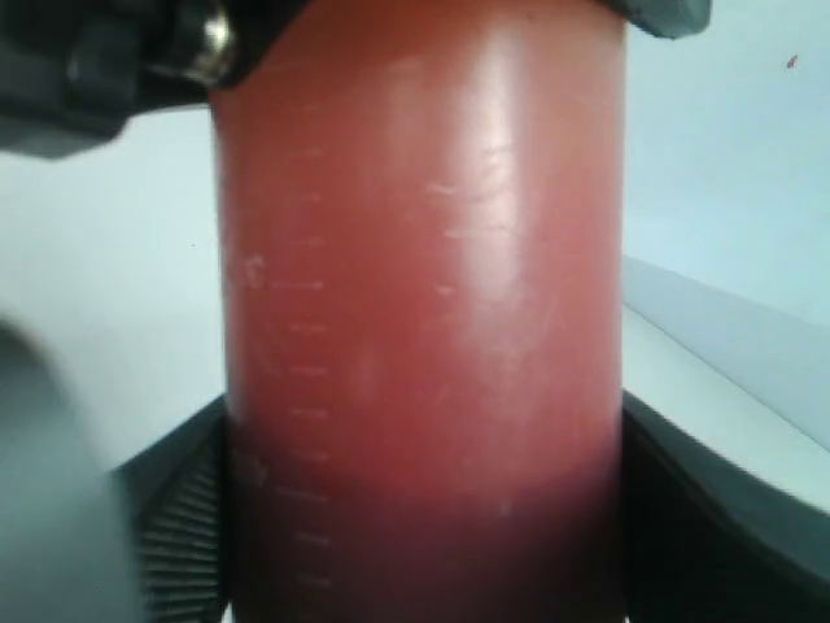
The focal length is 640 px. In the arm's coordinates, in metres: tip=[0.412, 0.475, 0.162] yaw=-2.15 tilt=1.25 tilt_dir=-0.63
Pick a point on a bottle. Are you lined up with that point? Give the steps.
Bottle: at (415, 323)
Where the gripper would land, going straight down: (422, 465)
Error right in the picture ≈ -0.010 m
Error up in the picture ≈ -0.015 m, after correcting for the viewing angle (in raw pixels, the point is above the landing spot)
Picture right, in the arm's axes = (cos(yaw), sin(yaw)) = (cos(-2.15), sin(-2.15)) = (-0.547, -0.837)
Picture up, in the arm's axes = (-sin(yaw), cos(yaw)) = (0.837, -0.547)
Move = error right × picture right + error up × picture up = -0.010 × (-0.547, -0.837) + (-0.015) × (0.837, -0.547) = (-0.007, 0.017) m
Goal = tip + move = (0.412, 0.475) + (-0.007, 0.017) = (0.405, 0.492) m
Distance to move = √((-0.007)² + 0.017²) = 0.018 m
Lined up (within 0.02 m)? 0.018 < 0.02, so yes
